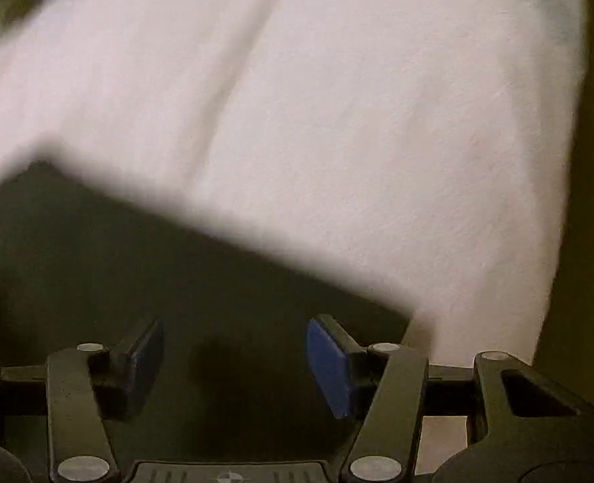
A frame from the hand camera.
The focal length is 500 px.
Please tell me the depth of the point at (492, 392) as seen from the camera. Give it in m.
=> That's 0.077 m.
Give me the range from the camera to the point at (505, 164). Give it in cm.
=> The point at (505, 164) sits about 21.9 cm away.
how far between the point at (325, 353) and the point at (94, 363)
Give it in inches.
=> 2.1 in
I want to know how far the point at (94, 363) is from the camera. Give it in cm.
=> 9.3 cm from the camera.
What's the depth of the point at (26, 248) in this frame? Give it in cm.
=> Approximately 23.0 cm.
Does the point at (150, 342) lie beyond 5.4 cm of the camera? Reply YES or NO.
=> YES.
